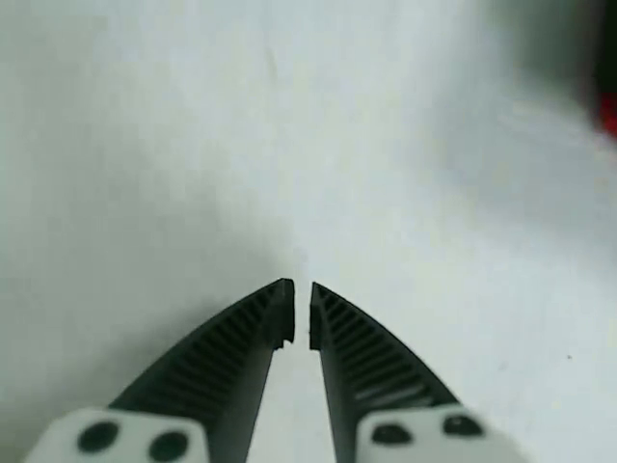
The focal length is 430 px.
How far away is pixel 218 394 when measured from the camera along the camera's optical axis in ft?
0.283

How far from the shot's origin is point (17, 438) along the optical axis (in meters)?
0.126

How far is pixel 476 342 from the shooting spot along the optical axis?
6.03 inches

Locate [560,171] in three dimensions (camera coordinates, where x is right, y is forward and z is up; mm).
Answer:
(94, 169, 24)

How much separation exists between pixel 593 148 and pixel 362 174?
9.6cm

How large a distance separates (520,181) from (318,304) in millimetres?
98

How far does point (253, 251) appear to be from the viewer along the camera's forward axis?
0.146 metres

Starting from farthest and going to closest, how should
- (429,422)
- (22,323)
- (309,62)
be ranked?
1. (309,62)
2. (22,323)
3. (429,422)

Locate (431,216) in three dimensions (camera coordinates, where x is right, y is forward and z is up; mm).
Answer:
(41, 158, 6)

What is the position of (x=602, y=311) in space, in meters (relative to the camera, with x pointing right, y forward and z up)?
(0.106, 0.163, -0.030)

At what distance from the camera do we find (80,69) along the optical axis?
14.5 centimetres

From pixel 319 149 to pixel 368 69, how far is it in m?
0.037

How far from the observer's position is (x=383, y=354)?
0.321 feet

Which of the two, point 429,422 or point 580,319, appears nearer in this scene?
point 429,422

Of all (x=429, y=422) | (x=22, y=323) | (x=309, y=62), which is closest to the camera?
(x=429, y=422)

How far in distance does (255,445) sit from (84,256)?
8.0 centimetres

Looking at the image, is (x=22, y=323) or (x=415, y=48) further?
(x=415, y=48)

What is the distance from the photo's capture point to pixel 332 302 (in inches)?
4.75

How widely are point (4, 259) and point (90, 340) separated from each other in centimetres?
3.6

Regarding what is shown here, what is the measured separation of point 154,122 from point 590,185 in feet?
0.539

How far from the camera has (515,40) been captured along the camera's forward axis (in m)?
0.175

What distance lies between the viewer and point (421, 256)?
15.5cm
